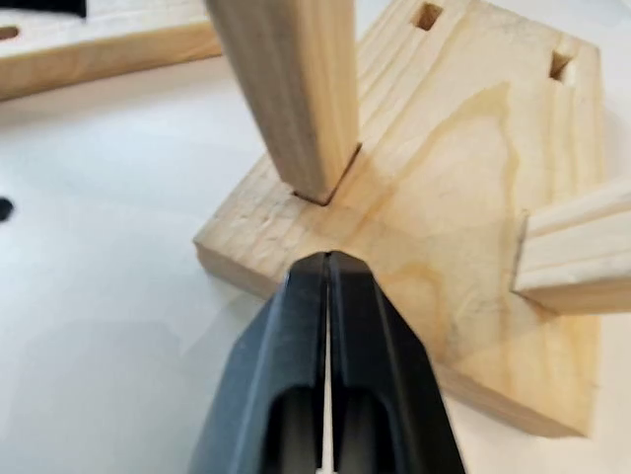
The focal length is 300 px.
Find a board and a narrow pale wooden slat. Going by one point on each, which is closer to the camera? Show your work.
Board: pixel (480, 99), depth ≈ 14.6 cm
Narrow pale wooden slat: pixel (575, 259), depth ≈ 8.7 cm
Depths: 8.7 < 14.6
Closer to the camera: narrow pale wooden slat
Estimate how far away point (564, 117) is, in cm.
14.7
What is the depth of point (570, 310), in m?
0.097
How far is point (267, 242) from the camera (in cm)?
10.6
